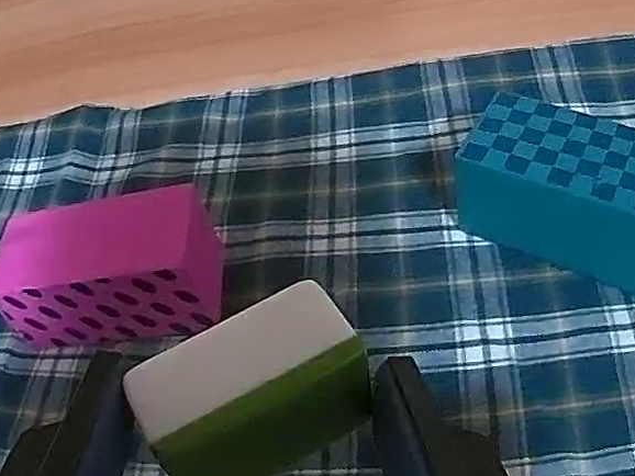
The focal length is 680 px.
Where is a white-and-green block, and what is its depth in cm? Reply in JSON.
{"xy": [268, 384], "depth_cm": 10.5}
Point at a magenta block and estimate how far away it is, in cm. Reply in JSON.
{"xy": [122, 265], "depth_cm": 16.7}
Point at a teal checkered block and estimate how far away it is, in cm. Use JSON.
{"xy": [579, 191], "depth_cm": 14.4}
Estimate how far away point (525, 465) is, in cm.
13.2
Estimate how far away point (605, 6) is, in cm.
23.4
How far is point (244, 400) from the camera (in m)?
0.10
